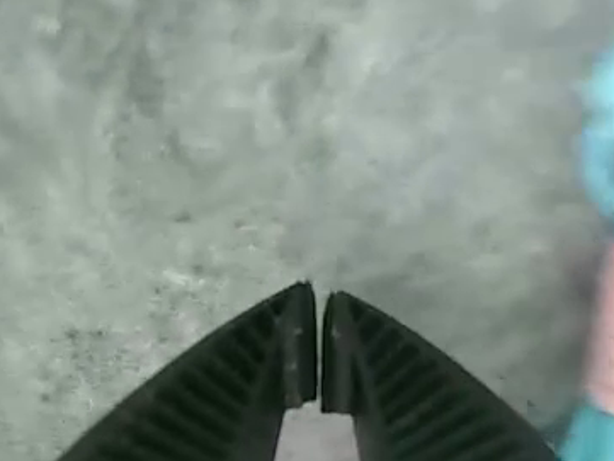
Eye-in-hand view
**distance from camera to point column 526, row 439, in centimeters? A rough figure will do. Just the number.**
9

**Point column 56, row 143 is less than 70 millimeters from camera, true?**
nope

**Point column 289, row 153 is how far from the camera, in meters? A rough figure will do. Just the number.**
0.12

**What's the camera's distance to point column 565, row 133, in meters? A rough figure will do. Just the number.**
0.11

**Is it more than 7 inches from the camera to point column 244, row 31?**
nope

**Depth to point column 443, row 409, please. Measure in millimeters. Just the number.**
100

